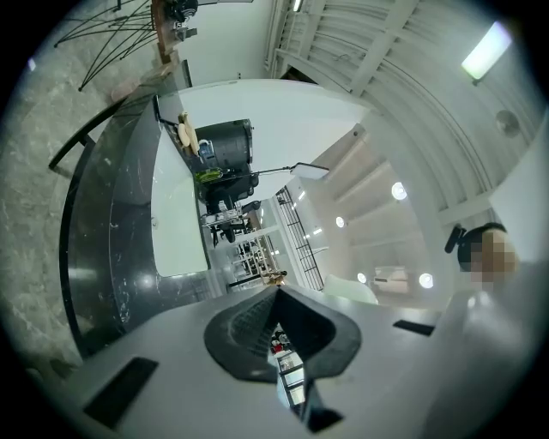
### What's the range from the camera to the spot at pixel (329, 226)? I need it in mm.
5900

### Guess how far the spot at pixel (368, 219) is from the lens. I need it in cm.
477.9

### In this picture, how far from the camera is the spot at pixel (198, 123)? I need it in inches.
32.2

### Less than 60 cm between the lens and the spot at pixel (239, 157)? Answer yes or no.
no

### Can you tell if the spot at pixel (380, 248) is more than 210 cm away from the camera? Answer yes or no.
yes

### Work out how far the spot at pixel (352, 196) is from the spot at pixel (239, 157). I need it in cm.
537.6

